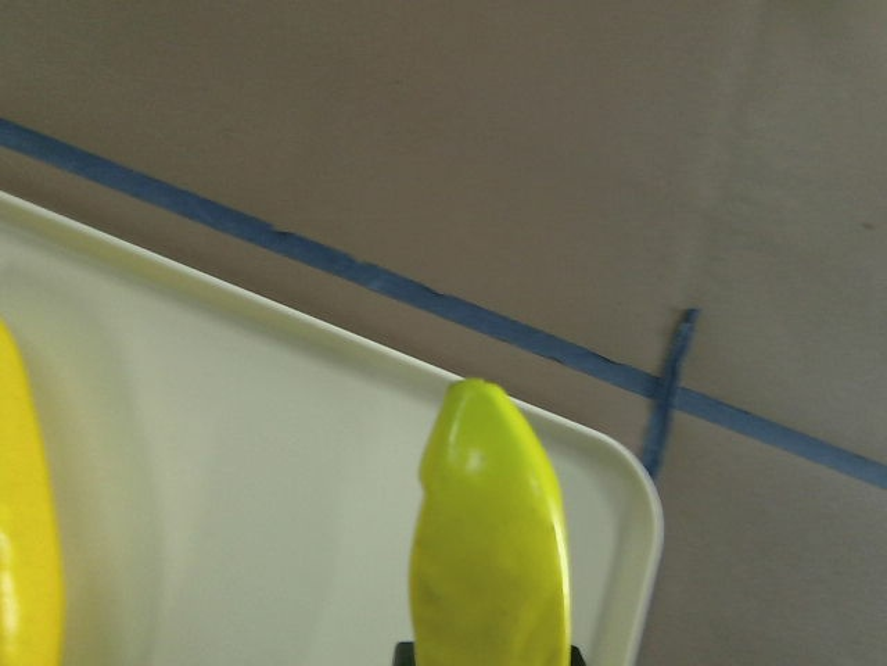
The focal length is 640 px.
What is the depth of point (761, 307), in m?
0.310
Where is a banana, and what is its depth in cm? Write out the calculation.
Pixel: (488, 565)
Endpoints: (417, 522), (564, 522)
Apparent size = 564 - 417 = 147 px
Physical size ≈ 3.0 cm
Depth = focal length × physical size / apparent size = 640 × 3.0 / 147 = 13.1 cm
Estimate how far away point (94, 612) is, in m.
0.222
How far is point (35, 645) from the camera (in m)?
0.188
